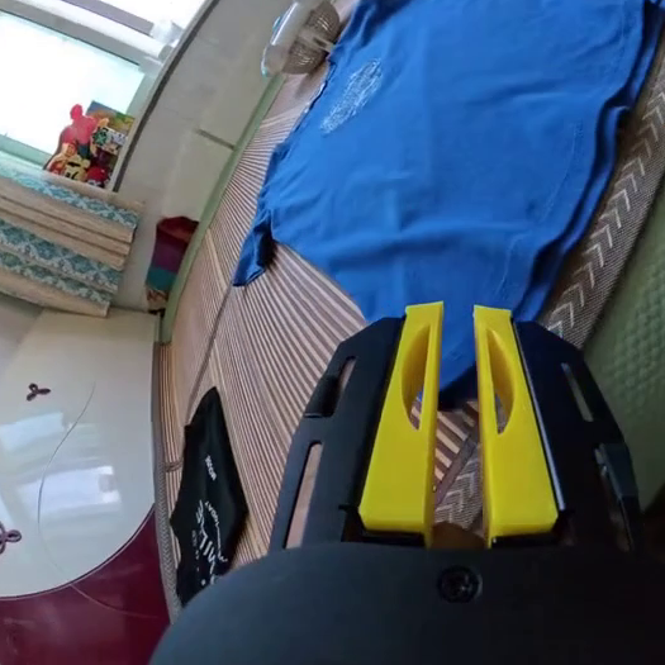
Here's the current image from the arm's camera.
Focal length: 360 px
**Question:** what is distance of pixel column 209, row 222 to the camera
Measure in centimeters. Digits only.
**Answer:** 176.8

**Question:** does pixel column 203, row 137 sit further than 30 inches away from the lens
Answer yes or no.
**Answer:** yes

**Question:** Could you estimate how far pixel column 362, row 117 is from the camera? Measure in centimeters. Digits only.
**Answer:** 50.7

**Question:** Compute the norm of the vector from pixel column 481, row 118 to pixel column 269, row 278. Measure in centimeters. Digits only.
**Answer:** 49.7

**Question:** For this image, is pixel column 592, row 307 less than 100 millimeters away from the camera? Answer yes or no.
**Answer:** no

